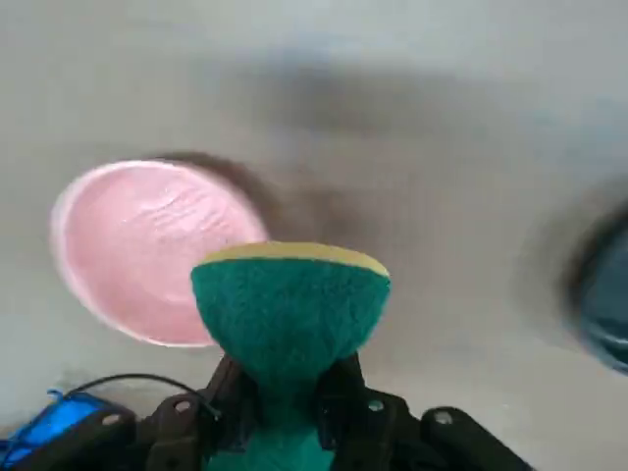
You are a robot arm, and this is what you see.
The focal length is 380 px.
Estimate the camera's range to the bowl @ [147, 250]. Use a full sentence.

The bowl @ [147, 250] sits 271 mm from the camera.

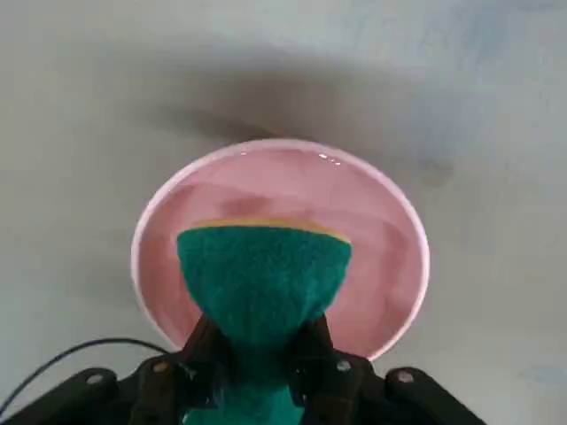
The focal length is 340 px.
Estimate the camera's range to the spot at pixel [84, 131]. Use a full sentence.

The spot at pixel [84, 131] sits 180 mm from the camera.

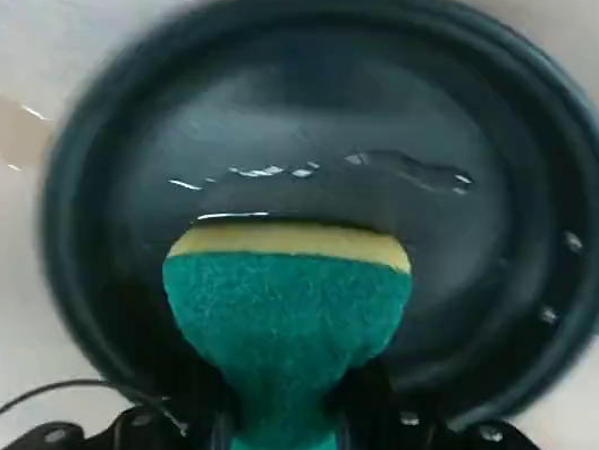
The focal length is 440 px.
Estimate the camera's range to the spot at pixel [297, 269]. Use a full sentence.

The spot at pixel [297, 269] sits 119 mm from the camera.

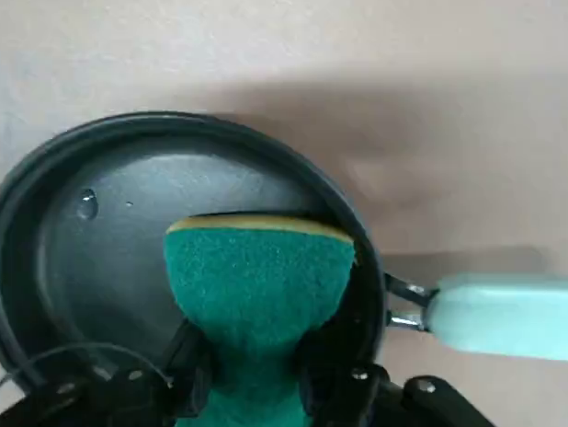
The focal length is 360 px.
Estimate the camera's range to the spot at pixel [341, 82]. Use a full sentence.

The spot at pixel [341, 82] sits 136 mm from the camera.

